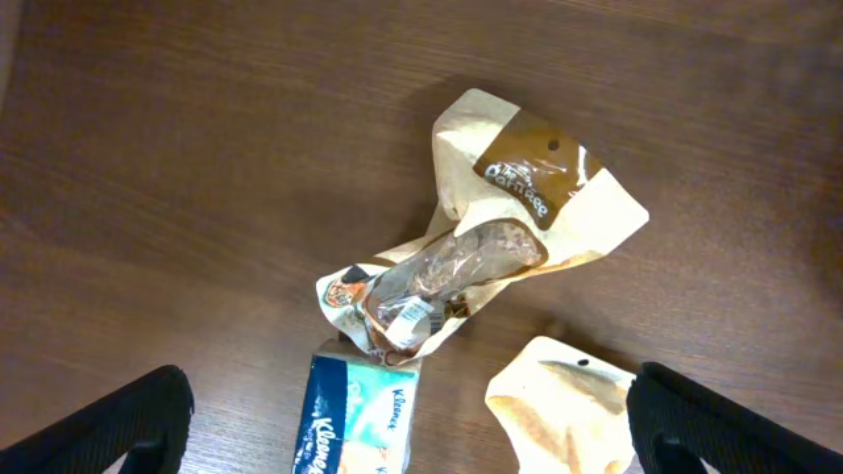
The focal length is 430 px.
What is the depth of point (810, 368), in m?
0.312
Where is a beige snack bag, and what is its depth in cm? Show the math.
Location: (536, 212)
Edges: (362, 349), (574, 138)
Size in the image = sqrt((574 - 362)^2 + (349 - 138)^2) = 299 px
True size ≈ 20.4 cm
Distance from the camera = focal length * true size / size in the image = 430 * 20.4 / 299 = 29.3 cm
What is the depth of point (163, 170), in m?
0.356
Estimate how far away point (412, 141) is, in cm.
33.9
